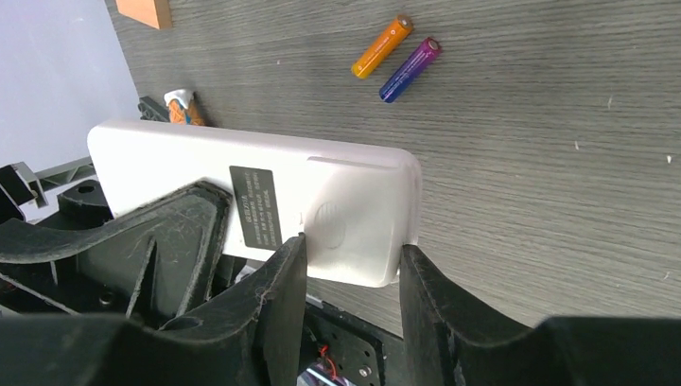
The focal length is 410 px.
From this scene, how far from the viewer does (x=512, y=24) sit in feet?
0.590

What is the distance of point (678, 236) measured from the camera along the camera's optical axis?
6.48 inches

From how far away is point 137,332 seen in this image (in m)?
0.041

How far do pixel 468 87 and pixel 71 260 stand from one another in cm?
20.1

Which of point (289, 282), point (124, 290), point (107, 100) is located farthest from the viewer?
point (107, 100)

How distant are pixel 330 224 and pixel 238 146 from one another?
0.042 meters

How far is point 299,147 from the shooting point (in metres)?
0.140

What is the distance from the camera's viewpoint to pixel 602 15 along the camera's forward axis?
0.509ft

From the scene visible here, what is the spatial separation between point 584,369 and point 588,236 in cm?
18.7

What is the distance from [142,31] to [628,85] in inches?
16.55

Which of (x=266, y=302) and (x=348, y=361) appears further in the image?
(x=348, y=361)

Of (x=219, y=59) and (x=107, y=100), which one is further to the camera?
(x=107, y=100)

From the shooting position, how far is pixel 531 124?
0.190 m

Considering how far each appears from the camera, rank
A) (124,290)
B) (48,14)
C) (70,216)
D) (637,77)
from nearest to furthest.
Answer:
(637,77) → (124,290) → (70,216) → (48,14)

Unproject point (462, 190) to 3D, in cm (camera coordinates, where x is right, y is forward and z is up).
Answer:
(7.0, 23.1, 0.1)

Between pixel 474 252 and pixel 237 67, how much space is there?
0.230m

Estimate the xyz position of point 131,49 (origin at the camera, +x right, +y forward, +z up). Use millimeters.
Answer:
(-221, 449, 152)

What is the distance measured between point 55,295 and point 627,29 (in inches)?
10.12

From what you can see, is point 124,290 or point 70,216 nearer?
point 124,290

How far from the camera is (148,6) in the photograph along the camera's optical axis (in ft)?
1.198

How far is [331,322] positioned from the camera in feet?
1.224

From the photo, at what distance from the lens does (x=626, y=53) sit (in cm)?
15.4

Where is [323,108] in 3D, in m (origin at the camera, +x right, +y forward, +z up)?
(-0.011, 0.283, 0.058)
